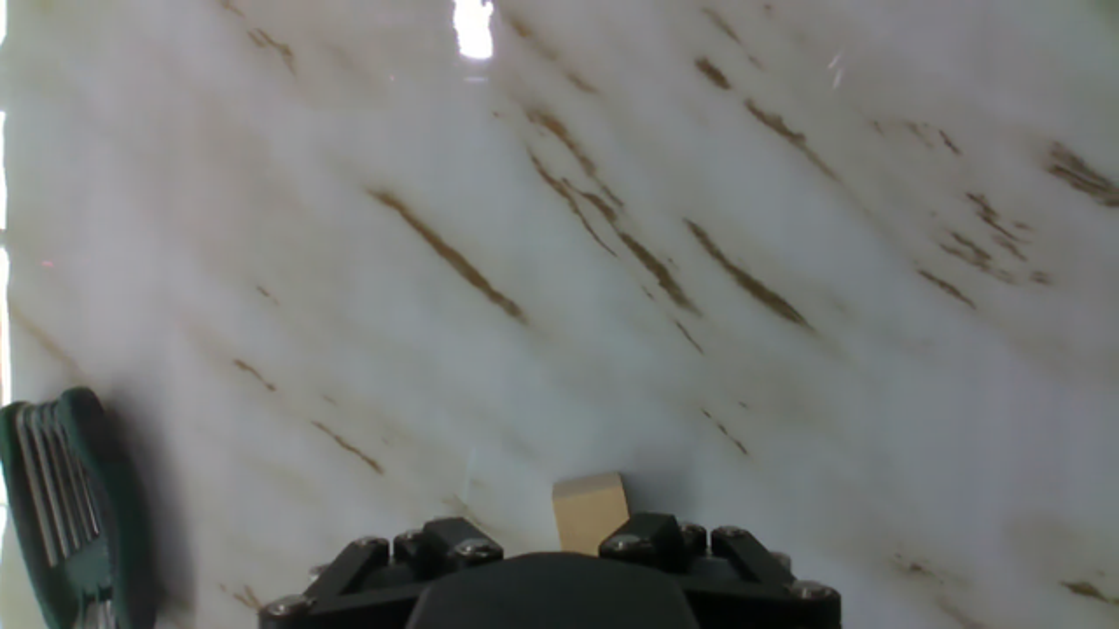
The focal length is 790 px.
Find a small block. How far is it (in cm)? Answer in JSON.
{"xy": [588, 498], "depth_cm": 32.2}
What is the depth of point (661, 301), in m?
0.349
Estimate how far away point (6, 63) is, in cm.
35.1
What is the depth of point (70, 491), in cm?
33.4
